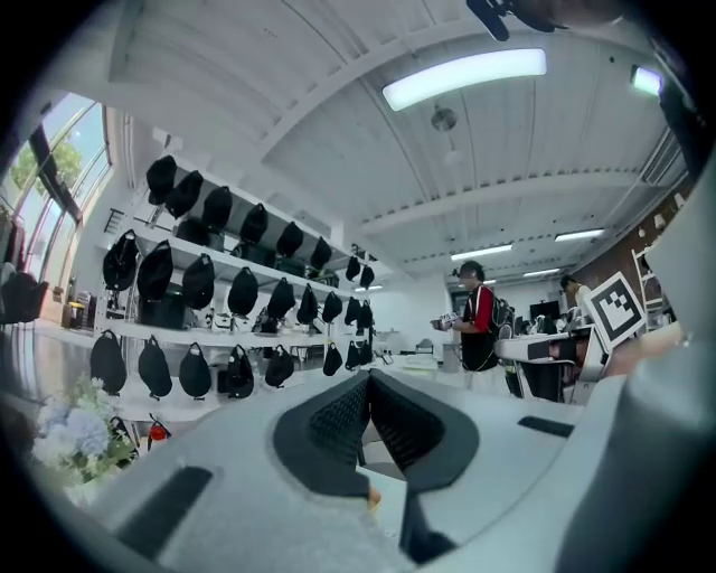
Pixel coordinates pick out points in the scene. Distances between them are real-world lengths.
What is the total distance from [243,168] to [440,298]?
4.87m

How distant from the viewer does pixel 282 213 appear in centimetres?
106.6

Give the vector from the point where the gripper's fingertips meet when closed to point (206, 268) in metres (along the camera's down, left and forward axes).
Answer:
(-0.142, 0.726, 0.501)

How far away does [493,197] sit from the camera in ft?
5.75

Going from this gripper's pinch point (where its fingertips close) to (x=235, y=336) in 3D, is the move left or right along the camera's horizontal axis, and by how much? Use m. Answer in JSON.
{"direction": "left", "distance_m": 0.668}

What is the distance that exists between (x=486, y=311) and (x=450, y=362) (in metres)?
2.93

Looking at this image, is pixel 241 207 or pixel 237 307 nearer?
pixel 237 307

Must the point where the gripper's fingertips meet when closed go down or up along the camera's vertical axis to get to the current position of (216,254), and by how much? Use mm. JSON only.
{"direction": "up", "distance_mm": 221}

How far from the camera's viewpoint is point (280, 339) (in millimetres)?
953

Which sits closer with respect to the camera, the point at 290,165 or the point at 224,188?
the point at 224,188

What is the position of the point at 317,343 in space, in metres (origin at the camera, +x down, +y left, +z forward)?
(0.413, 0.342, 1.198)

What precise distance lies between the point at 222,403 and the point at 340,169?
7.759 feet

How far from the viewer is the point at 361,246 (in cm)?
297.7

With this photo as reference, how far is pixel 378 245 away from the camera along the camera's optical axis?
3.36 m

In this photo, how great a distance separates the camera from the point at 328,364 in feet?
3.92

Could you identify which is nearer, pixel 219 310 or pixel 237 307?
pixel 237 307

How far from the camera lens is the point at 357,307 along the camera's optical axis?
1560 mm

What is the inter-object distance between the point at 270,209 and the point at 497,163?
8.029 feet

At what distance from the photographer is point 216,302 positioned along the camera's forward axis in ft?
17.73

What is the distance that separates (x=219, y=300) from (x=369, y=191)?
685.3 cm

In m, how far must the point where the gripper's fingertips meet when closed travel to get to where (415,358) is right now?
1.73

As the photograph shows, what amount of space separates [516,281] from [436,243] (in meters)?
3.35

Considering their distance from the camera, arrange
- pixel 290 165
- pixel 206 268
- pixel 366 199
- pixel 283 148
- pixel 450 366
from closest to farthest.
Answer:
1. pixel 206 268
2. pixel 283 148
3. pixel 290 165
4. pixel 366 199
5. pixel 450 366

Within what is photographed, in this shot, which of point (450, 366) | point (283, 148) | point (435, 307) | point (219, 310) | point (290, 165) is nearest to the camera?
point (283, 148)

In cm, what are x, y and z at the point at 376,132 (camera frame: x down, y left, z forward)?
(-151.0, -12.7, 131.0)

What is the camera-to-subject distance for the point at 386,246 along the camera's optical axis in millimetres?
3645

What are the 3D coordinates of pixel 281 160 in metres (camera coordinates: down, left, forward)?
(-1.446, 0.933, 1.556)
